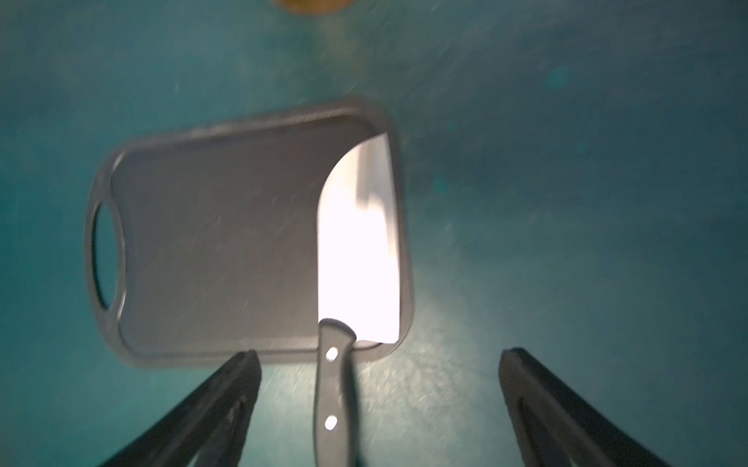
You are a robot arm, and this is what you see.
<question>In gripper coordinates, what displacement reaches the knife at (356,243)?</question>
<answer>left: 0.020 meters, down: 0.023 meters, forward: 0.132 meters</answer>
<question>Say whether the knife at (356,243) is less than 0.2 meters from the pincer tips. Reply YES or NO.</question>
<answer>YES</answer>
